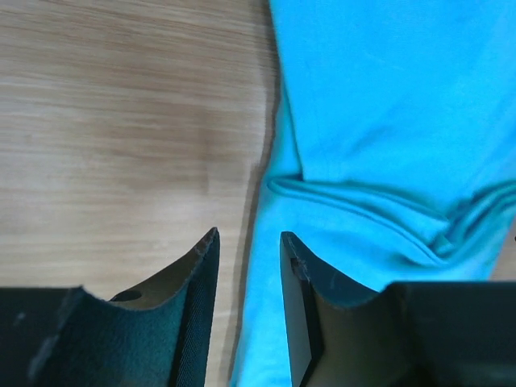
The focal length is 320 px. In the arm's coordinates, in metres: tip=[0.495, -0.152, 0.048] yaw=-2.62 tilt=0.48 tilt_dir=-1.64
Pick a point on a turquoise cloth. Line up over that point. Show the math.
Turquoise cloth: at (391, 175)
Going straight down, the gripper lands at: (236, 203)
Offset right in the picture ≈ 0.089 m
Offset up in the picture ≈ 0.012 m
Picture right, in the arm's axes = (cos(yaw), sin(yaw)) = (cos(-2.62), sin(-2.62)) = (-0.867, -0.498)
Picture up, in the arm's axes = (-sin(yaw), cos(yaw)) = (0.498, -0.867)
Move = offset right · picture right + offset up · picture up = 0.089 · (-0.867, -0.498) + 0.012 · (0.498, -0.867) = (-0.071, -0.055) m
New position = tip + move = (0.495, -0.152) + (-0.071, -0.055) = (0.424, -0.207) m
Length of the move = √((-0.071)² + (-0.055)²) = 0.090 m
Lined up before the move (within 0.02 m)? 0.090 ≥ 0.02, so no
